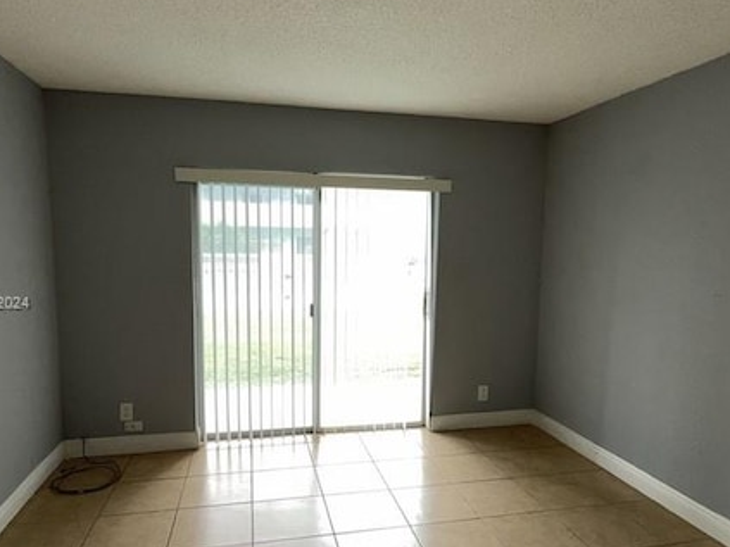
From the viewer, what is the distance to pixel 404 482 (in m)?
2.91

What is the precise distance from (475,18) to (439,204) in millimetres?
1699

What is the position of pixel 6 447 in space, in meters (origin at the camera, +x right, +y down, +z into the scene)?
(-1.80, 0.88, 2.42)

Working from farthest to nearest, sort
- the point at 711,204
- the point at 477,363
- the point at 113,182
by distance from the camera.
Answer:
the point at 477,363 → the point at 113,182 → the point at 711,204

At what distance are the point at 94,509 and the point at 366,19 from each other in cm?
273

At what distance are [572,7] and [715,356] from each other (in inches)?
68.2

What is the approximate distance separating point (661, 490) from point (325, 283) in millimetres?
2379

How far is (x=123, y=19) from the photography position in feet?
6.86

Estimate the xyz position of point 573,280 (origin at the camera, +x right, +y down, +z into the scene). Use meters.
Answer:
(1.45, 0.06, 3.49)

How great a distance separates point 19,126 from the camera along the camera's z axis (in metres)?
2.70

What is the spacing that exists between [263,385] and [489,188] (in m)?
2.18

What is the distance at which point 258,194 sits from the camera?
10.9ft

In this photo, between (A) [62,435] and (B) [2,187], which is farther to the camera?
(A) [62,435]

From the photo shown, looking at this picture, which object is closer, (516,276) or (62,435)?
(62,435)

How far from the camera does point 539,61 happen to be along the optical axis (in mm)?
2525

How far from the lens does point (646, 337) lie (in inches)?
112

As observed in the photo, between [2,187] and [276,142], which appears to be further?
[276,142]

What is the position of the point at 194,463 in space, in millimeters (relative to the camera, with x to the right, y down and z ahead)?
(-1098, 1225, 3110)

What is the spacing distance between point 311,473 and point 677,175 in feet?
8.69

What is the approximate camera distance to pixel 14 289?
2.57 meters

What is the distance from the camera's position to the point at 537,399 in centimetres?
389

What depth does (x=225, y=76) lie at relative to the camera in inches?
109

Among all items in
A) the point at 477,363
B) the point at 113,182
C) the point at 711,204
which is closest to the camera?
the point at 711,204
